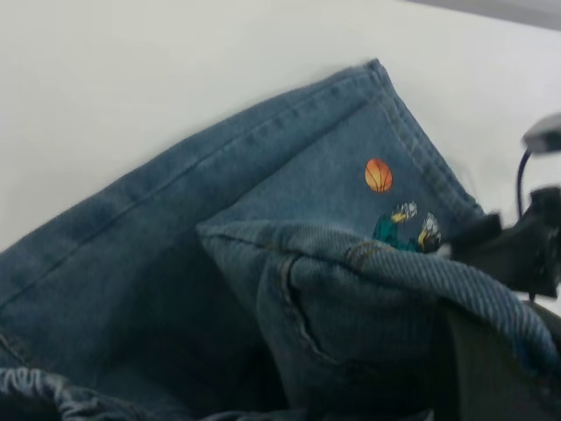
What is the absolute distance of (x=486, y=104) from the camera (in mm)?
559

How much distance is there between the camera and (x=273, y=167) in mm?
397

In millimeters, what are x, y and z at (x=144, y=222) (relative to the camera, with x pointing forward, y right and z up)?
(338, -89, -3)

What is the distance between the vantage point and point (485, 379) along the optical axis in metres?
0.090

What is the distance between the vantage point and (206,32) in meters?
0.424

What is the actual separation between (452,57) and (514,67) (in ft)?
0.313

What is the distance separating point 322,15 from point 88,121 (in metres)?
0.242

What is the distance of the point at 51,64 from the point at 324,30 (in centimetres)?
23.9

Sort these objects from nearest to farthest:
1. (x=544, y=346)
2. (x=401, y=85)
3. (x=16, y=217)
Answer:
(x=544, y=346), (x=16, y=217), (x=401, y=85)

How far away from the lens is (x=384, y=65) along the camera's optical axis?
0.507m

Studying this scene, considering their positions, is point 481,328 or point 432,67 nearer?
point 481,328

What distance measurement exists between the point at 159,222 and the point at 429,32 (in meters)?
0.364

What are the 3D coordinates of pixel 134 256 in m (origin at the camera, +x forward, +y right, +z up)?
(0.329, -0.093, -0.024)

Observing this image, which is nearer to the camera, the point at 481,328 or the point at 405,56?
the point at 481,328

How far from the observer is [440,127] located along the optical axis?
0.517 meters

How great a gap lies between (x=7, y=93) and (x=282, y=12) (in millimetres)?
237

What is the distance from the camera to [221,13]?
0.437 meters

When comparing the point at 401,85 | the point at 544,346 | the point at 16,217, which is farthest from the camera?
the point at 401,85

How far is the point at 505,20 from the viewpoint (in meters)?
0.633

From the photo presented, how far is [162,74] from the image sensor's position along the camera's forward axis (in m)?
0.395

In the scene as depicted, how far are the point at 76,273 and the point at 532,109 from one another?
1.667 ft

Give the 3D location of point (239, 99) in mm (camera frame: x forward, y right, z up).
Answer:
(422, -37, 92)

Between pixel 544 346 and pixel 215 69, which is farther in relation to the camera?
pixel 215 69
